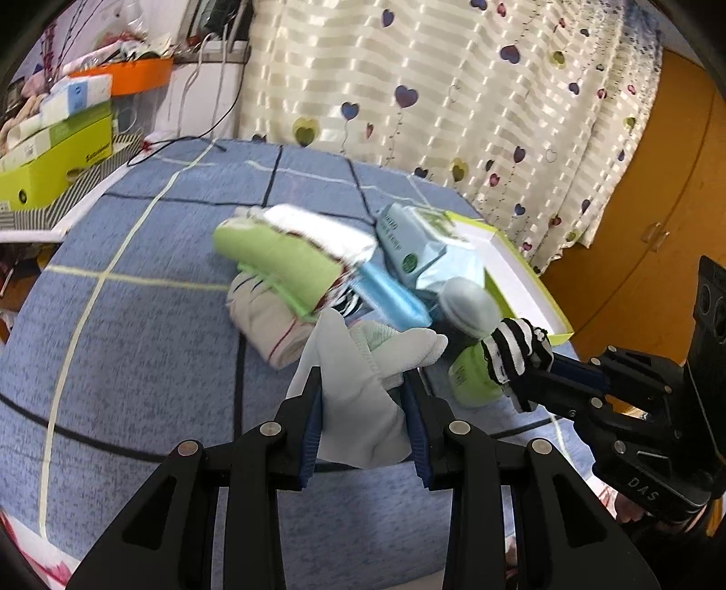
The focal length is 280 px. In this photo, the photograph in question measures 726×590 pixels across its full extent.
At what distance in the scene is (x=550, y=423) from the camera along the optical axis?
25.5 centimetres

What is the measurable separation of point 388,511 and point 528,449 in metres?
0.14

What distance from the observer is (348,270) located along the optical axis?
215mm

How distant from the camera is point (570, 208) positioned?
0.81 meters

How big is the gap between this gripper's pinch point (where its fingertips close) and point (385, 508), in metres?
0.11

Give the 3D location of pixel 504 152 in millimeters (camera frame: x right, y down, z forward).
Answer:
(471, -498, 730)

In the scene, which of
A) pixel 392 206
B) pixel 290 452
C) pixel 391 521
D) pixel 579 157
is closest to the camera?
pixel 290 452

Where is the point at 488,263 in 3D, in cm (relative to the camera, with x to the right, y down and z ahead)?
(23.5, -7.6, 47.3)

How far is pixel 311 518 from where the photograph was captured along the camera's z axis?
138mm

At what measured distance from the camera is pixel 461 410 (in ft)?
0.78

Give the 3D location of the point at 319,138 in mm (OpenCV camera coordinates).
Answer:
(-98, -394, 574)

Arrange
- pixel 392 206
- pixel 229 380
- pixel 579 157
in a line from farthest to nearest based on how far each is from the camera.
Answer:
pixel 579 157 → pixel 392 206 → pixel 229 380

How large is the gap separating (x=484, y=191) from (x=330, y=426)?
37.72 inches

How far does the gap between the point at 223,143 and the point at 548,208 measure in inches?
42.80

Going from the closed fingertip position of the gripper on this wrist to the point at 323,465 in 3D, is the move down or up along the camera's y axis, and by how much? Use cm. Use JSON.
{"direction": "down", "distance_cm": 7.6}

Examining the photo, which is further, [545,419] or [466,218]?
[466,218]

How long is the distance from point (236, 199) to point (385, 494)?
386mm

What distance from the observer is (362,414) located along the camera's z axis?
0.10m

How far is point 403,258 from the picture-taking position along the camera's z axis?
1.091 ft

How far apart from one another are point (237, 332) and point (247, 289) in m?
0.04

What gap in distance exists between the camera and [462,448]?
67 millimetres

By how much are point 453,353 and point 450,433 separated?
0.21 metres

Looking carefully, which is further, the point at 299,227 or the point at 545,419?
the point at 545,419

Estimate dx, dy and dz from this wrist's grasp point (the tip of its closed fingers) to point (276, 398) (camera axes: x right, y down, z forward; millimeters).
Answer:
(-62, 34, 61)

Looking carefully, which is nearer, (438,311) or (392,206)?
(438,311)

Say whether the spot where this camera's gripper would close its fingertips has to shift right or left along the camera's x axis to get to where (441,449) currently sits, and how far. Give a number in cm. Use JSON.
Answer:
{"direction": "right", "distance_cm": 2.3}

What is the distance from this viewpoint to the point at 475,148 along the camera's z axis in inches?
27.16
